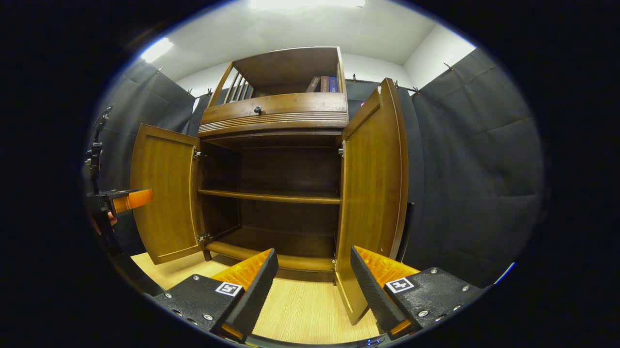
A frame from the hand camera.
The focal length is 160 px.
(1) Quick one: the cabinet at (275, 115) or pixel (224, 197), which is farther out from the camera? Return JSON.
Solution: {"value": "pixel (224, 197)"}
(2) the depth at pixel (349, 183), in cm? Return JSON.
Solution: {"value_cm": 39.1}
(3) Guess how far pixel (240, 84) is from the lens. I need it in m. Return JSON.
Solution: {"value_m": 0.795}
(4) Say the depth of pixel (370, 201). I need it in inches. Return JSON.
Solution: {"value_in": 9.4}
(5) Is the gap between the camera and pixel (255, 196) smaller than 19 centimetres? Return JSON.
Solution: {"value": false}
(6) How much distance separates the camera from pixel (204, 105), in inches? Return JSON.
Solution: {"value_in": 39.3}
